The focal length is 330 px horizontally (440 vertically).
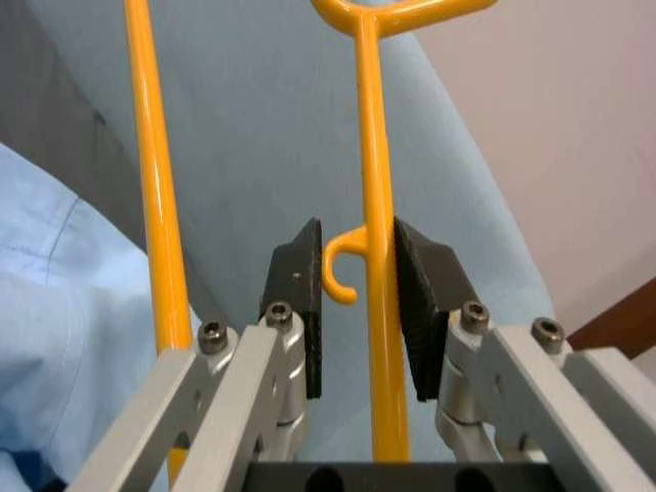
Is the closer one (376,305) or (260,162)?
(376,305)

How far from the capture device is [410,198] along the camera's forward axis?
415 mm

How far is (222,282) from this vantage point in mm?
472

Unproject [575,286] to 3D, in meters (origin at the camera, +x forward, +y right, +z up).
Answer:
(0.511, 0.389, -0.044)

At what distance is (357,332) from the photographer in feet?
1.456

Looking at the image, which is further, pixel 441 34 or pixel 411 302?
pixel 441 34

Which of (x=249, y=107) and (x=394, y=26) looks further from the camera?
(x=249, y=107)

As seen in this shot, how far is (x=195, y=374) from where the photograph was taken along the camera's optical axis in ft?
0.263

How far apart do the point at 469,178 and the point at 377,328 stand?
340 mm

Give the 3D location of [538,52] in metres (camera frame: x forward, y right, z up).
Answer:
(0.470, 0.305, 0.210)

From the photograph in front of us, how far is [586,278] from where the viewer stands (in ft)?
1.656

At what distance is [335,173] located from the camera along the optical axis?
0.424 meters

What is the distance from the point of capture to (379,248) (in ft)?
0.422

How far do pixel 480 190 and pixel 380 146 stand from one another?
0.316 metres

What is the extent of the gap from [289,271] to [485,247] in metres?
0.365

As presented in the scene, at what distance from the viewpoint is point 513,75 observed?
0.482 m

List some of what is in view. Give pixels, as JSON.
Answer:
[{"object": "yellow hanger", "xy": [373, 174]}]

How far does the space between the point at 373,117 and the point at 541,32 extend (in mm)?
467
